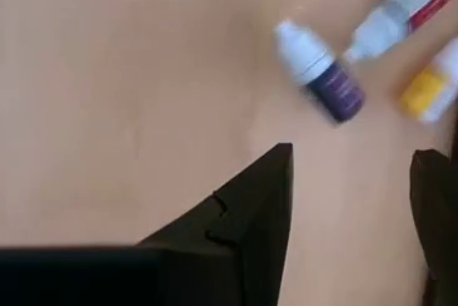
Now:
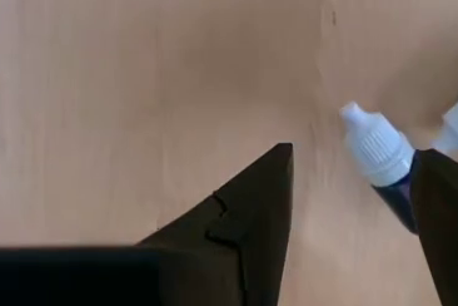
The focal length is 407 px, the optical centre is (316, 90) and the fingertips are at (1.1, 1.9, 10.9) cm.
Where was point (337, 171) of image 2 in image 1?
[276, 79]
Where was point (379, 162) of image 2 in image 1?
[306, 63]
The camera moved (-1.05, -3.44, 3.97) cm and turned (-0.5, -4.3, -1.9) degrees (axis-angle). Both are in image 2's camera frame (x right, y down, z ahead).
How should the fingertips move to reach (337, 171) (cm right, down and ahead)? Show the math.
Match in image 1: (276, 79)
Lens distortion: small
With the camera's turn undone = (276, 79) rotated by (0.5, 4.3, 1.9) degrees = (307, 75)
Parallax in y = 75 − 171 = -96 px
Pixels from centre = 75 − 90 = -15 px
Depth = (focal length × move down − pixels from centre × move ahead) / parallax = (407 × (-3.44) − (-15) × 3.97) / (-96) = (-1400.08 − (-59.55)) / (-96) = -1340.53 / (-96) = 14.0 cm
Right of the camera = (x − centre x) × depth / focal length = (337 − 316) × 14.0 / 407 = 0.7 cm
Down from the camera = (y − centre y) × depth / focal length = (171 − 90) × 14.0 / 407 = 2.8 cm
Offset = (right, down, depth) − fingertips = (0.7, 2.8, 14.0) − (1.1, 1.9, 10.9) = (-0.4, 0.9, 3.1) cm
Is that point where the fingertips would close? no
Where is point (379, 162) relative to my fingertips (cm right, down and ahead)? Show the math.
Match in image 1: (306, 63)
Lens distortion: small
With the camera's turn undone = (306, 63) rotated by (0.5, 4.3, 1.9) degrees = (338, 60)
Parallax in y = 60 − 162 = -102 px
Pixels from centre = 60 − 90 = -30 px
Depth = (focal length × move down − pixels from centre × move ahead) / parallax = (407 × (-3.44) − (-30) × 3.97) / (-102) = (-1400.08 − (-119.1)) / (-102) = -1280.98 / (-102) = 12.6 cm
Right of the camera = (x − centre x) × depth / focal length = (379 − 316) × 12.6 / 407 = 2.0 cm
Down from the camera = (y − centre y) × depth / focal length = (162 − 90) × 12.6 / 407 = 2.2 cm
Offset = (right, down, depth) − fingertips = (2.0, 2.2, 12.6) − (1.1, 1.9, 10.9) = (0.9, 0.3, 1.7) cm
Is that point where the fingertips would close? maybe
